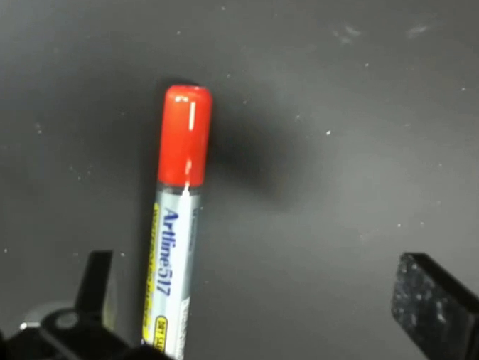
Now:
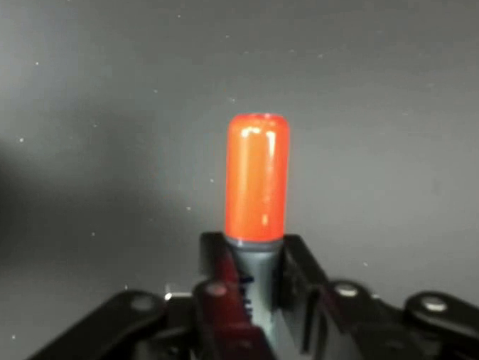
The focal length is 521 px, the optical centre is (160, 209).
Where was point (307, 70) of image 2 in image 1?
[309, 142]
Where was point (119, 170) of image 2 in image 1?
[56, 189]
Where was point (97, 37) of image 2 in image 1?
[71, 26]
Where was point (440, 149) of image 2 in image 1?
hidden
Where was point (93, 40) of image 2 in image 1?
[65, 29]
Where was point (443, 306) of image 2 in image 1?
on the gripper
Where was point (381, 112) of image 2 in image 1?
[375, 212]
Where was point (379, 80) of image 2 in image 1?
[387, 176]
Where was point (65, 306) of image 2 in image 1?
out of view
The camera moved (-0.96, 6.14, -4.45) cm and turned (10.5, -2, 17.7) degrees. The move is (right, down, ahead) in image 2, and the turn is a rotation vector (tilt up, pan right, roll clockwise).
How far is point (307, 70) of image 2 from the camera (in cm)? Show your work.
Same point in image 1: (309, 142)
Lens distortion: small
With the camera's turn undone = (309, 142) rotated by (-10.5, 2, -17.7) degrees = (313, 191)
Shift in y = 191 - 70 = 121 px
Pixels from centre = 191 - 209 = -18 px
Depth = (focal length * move down - pixels from centre * move ahead) / shift = (521 * 6.14 - (-18) * (-4.45)) / 121 = (3198.94 - 80.1) / 121 = 3118.84 / 121 = 25.8 cm
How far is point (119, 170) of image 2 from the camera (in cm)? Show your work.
Same point in image 1: (56, 189)
Lens distortion: small
With the camera's turn undone = (56, 189) rotated by (-10.5, 2, -17.7) degrees = (87, 314)
Shift in y = 314 - 170 = 144 px
Pixels from centre = 314 - 209 = 105 px
Depth = (focal length * move down - pixels from centre * move ahead) / shift = (521 * 6.14 - 105 * (-4.45)) / 144 = (3198.94 - (-467.25)) / 144 = 3666.19 / 144 = 25.5 cm
